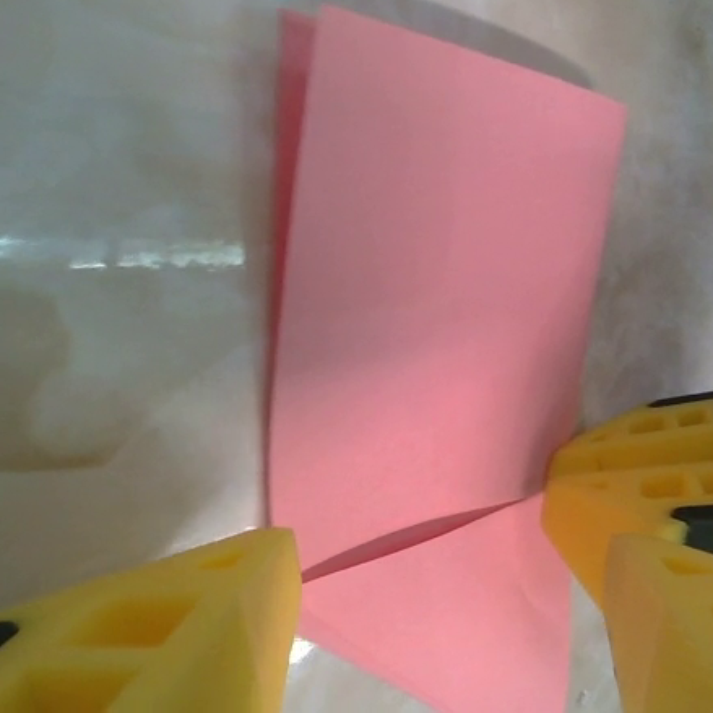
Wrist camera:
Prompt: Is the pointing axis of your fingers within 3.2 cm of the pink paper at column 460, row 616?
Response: no

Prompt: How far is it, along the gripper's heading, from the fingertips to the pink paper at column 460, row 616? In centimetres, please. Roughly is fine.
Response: 4 cm

